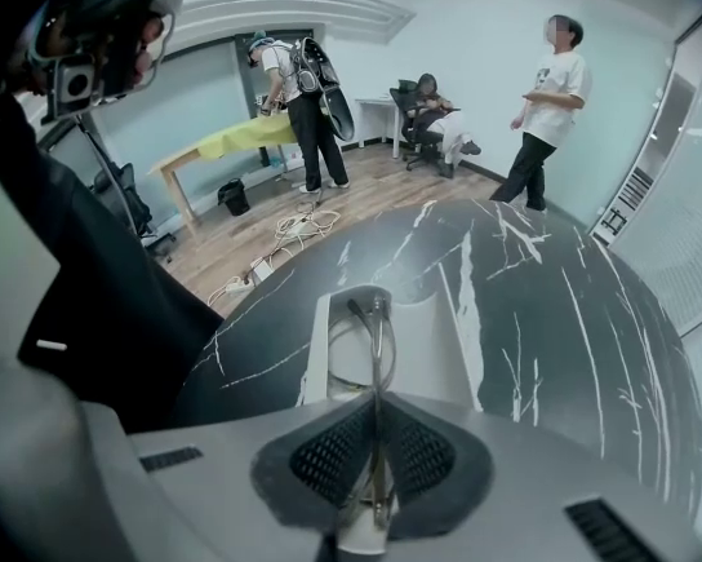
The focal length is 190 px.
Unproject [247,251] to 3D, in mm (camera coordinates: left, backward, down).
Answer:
(766, -1365, -223)

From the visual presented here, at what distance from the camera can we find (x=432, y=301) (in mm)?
163

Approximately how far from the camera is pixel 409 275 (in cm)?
18.3

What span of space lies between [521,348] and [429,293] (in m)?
0.097

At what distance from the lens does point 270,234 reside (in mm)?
1459

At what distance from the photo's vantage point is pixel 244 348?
154 millimetres

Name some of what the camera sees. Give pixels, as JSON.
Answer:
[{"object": "case", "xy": [440, 336]}, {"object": "thin-framed glasses", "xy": [376, 335]}]

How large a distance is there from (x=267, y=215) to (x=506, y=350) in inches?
73.30

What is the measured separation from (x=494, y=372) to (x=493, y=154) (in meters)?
2.734

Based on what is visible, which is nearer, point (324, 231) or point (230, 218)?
point (324, 231)

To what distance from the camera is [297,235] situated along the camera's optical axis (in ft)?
4.638

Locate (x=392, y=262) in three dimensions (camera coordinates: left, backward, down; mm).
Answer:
(-43, -196, -19)

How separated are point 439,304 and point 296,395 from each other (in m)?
0.139

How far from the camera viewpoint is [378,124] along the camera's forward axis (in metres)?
2.599

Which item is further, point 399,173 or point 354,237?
point 399,173

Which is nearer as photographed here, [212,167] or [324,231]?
[324,231]

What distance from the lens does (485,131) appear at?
5.369 ft

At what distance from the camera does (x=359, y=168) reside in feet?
7.049
